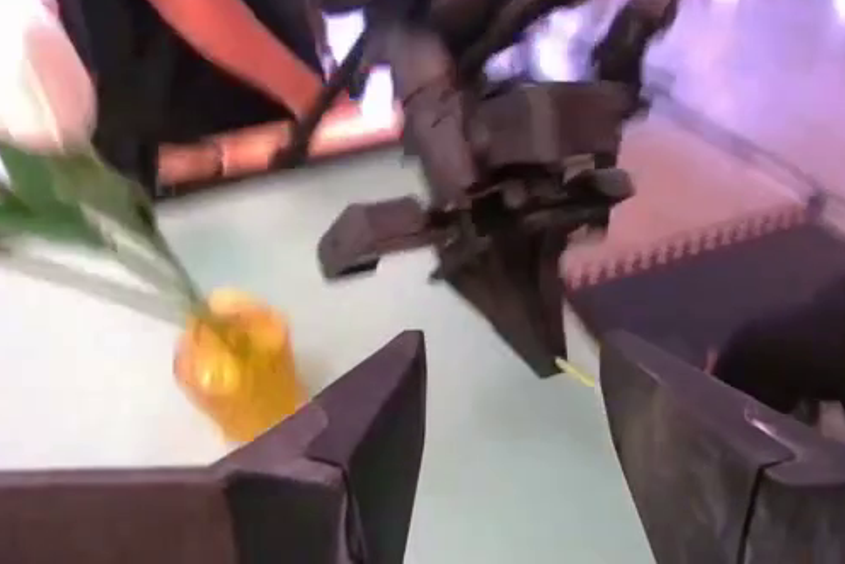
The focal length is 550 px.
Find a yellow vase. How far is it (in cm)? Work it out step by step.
Location: (237, 377)
Endpoints: (198, 404), (285, 322)
Span in the image = sqrt((285 - 198)^2 + (404 - 322)^2) = 120 px
Physical span ≈ 7.4 cm
Distance from the camera = focal length * physical span / span in the image = 550 * 7.4 / 120 = 33.9 cm
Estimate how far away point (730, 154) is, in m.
2.25
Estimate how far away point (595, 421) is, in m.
0.38
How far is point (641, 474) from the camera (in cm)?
8.7
